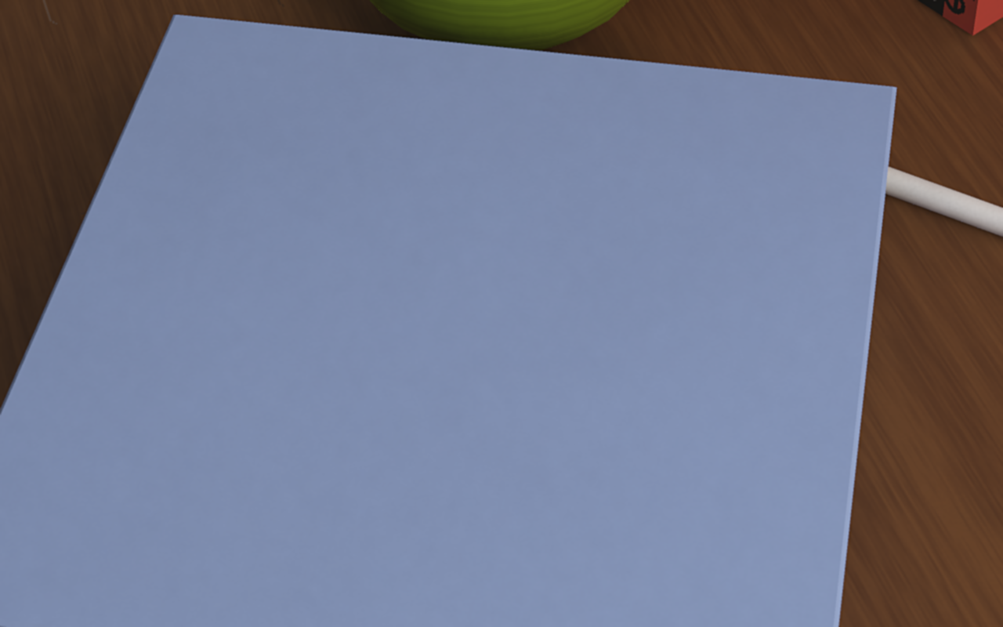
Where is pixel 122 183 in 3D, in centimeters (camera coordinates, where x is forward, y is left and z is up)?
(45.0, 7.1, 2.4)

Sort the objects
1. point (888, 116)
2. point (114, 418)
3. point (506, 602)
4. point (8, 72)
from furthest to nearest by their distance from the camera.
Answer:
point (8, 72), point (888, 116), point (114, 418), point (506, 602)

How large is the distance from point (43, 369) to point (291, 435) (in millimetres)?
47

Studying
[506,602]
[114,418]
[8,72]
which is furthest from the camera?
[8,72]

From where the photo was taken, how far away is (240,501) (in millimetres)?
395

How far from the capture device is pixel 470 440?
403mm

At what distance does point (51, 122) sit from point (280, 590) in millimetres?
183

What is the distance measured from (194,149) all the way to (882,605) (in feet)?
0.506

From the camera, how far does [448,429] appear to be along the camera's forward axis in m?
0.405

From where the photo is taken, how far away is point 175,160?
0.454 meters

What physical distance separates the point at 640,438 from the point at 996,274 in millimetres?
121

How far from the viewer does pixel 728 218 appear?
0.439 m

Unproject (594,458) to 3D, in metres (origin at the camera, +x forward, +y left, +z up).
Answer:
(0.400, -0.015, -0.024)

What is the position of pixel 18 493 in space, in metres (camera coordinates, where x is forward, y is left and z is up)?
(0.397, 0.080, -0.030)

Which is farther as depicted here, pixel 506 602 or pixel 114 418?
pixel 114 418

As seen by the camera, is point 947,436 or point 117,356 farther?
point 947,436

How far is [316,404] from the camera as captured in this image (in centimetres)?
41.0

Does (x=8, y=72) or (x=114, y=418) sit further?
(x=8, y=72)

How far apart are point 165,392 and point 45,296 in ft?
0.292

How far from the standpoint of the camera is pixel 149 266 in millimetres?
434

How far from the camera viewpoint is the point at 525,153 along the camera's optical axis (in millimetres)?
453

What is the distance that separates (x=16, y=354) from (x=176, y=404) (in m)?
0.082

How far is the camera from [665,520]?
1.280 feet
